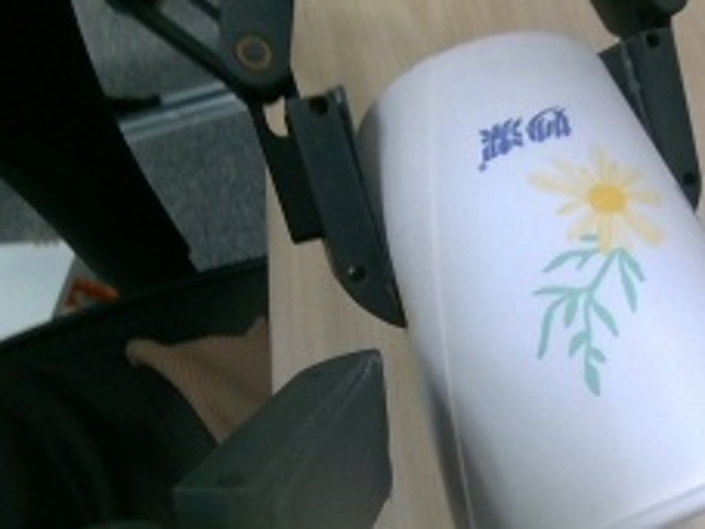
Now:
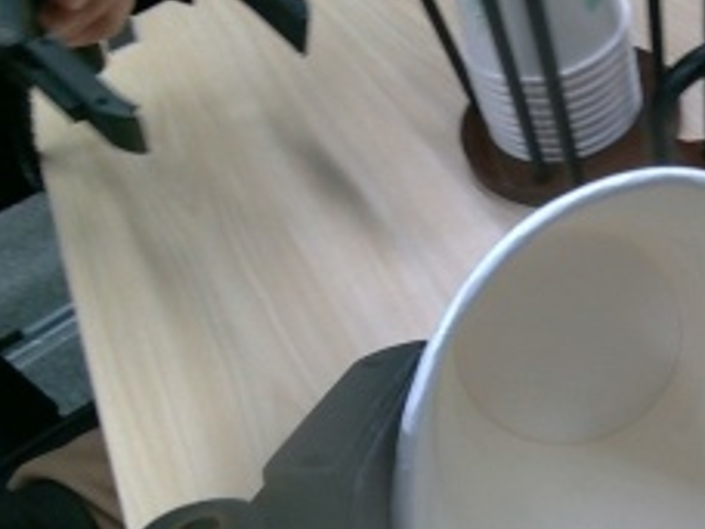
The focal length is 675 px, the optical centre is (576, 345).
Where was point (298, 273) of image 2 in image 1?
hidden
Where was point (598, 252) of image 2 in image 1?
out of view
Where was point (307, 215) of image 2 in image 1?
hidden
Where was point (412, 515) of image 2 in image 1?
moved
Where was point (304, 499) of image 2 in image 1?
on the gripper
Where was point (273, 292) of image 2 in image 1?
hidden
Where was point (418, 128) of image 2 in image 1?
out of view
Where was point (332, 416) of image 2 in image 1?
on the gripper
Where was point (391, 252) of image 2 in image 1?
out of view
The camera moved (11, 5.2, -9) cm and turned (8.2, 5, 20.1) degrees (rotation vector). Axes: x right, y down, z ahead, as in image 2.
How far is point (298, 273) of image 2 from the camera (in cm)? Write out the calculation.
In image 1: hidden, so can't triangulate
Depth ≈ 31.1 cm
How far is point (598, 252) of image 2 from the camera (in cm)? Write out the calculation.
In image 1: out of view, so can't triangulate
Depth ≈ 14.0 cm
